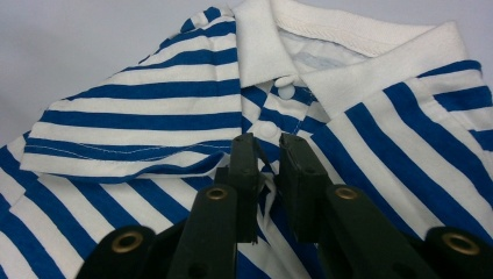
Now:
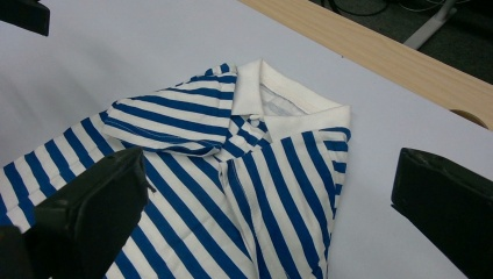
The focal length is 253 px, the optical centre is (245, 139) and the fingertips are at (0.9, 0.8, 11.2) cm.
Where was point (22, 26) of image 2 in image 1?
out of view
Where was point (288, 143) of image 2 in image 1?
[362, 115]
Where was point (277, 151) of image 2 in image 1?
[344, 135]
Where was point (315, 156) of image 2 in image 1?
[426, 128]
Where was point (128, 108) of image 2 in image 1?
[63, 116]
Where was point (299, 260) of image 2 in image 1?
out of view
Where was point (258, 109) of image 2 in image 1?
[288, 67]
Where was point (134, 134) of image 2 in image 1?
[80, 158]
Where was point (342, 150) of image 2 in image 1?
[487, 106]
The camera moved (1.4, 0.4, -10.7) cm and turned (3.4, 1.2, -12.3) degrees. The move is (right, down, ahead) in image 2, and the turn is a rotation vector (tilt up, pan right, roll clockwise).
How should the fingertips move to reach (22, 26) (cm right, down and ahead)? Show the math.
In image 1: out of view, so can't triangulate
Estimated depth ≈ 21.1 cm
Right of the camera ≈ -18.7 cm
Down from the camera ≈ -9.6 cm
From the fingertips = (right, down, depth) - fingertips = (-18.7, -9.6, 21.1) - (0.9, 0.8, 11.2) = (-19.6, -10.4, 9.9) cm
Between the fingers? no
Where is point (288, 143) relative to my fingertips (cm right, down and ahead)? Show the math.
In image 1: (362, 115)
Lens distortion: small
Corrected for the turn = (362, 115) rotated by (-3.4, -1.2, 12.3) degrees = (356, 155)
Disparity in x = 356 - 288 = 68 px
Pixels from centre = 356 - 245 = 111 px
Depth = (focal length · move right - pixels from centre · move ahead) / disparity = (253 · 1.4 - 111 · (-10.7)) / 68 = (354.2 - (-1187.7)) / 68 = 1541.9 / 68 = 22.7 cm
Right of the camera = (x - centre x) · depth / focal length = (288 - 245) · 22.7 / 253 = 3.9 cm
Down from the camera = (y - centre y) · depth / focal length = (143 - 139) · 22.7 / 253 = 0.4 cm
From the fingertips = (right, down, depth) - fingertips = (3.9, 0.4, 22.7) - (0.9, 0.8, 11.2) = (3.0, -0.4, 11.5) cm
Between the fingers? no
